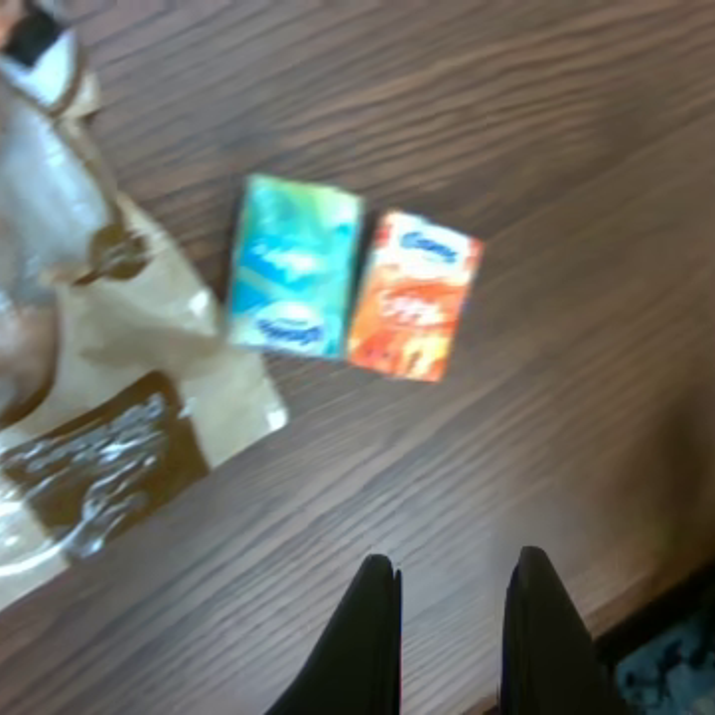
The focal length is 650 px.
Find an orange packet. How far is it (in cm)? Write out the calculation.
Position in the image: (424, 259)
Edges: (387, 375), (434, 225)
Span in the image = √((434 − 387)² + (375 − 225)²) = 157 px
Physical span ≈ 7.3 cm
Depth = focal length × physical span ÷ span in the image = 650 × 7.3 ÷ 157 = 30.2 cm
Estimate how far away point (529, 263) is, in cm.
34.9
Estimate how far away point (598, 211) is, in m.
0.356
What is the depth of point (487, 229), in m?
0.336
